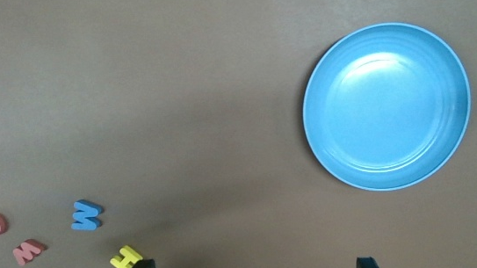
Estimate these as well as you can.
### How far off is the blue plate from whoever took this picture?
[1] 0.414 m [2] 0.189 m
1

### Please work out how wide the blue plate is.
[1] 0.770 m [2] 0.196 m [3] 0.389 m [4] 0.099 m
2

